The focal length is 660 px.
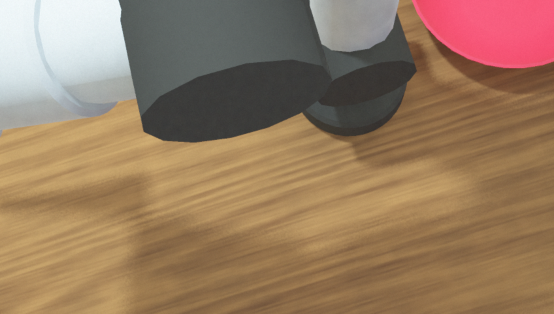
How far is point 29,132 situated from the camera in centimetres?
65.5

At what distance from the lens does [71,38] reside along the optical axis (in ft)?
0.924

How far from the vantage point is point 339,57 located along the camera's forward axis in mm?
487

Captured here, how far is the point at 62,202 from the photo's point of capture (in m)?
0.634

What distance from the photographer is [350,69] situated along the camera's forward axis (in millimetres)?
482

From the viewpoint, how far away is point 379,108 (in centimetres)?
59.1

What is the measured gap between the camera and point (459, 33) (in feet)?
2.063

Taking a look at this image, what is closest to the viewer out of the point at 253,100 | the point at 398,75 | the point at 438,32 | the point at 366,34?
the point at 253,100

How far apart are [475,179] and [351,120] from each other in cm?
12.8

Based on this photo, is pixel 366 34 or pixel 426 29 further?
pixel 426 29

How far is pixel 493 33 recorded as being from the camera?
2.071 feet

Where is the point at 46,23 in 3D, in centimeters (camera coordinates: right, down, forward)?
(-10.0, -5.8, 28.6)

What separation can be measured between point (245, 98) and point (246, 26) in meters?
0.037

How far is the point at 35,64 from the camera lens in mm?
287

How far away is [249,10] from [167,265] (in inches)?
16.00

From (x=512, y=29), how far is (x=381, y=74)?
7.96 inches

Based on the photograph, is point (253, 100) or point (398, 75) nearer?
point (253, 100)

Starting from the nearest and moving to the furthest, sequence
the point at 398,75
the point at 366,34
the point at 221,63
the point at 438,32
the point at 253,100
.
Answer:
the point at 221,63 → the point at 253,100 → the point at 366,34 → the point at 398,75 → the point at 438,32

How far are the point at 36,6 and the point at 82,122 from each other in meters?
0.377

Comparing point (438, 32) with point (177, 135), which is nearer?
point (177, 135)

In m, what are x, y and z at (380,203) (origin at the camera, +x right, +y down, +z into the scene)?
(0.095, 0.042, 0.606)

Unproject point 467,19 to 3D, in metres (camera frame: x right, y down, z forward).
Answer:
(0.185, -0.133, 0.637)

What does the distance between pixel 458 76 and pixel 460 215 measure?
134mm
